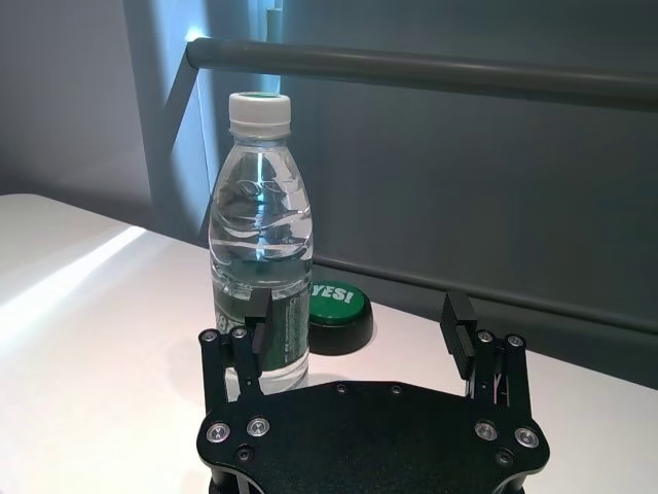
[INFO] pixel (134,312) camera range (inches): 15.6
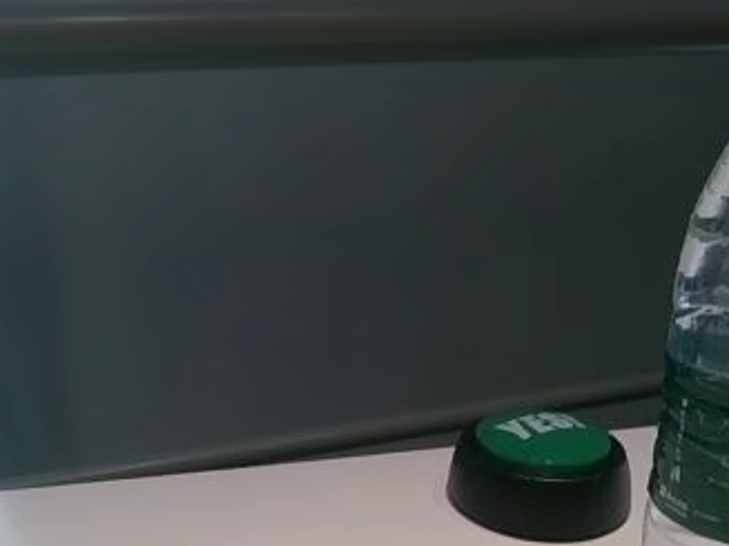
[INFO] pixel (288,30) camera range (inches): 25.0
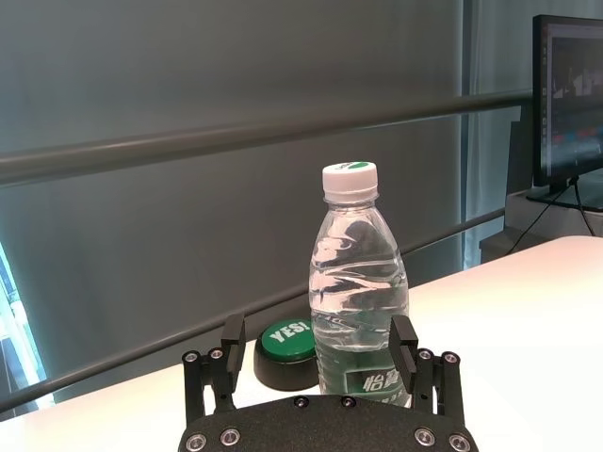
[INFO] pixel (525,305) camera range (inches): 17.7
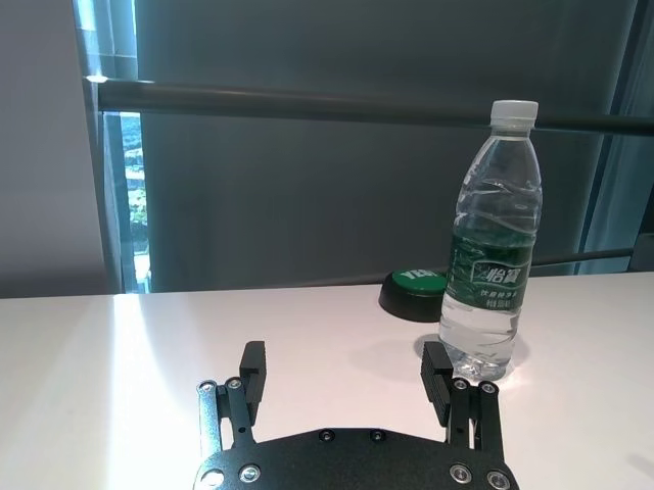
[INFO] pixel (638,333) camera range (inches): 16.8
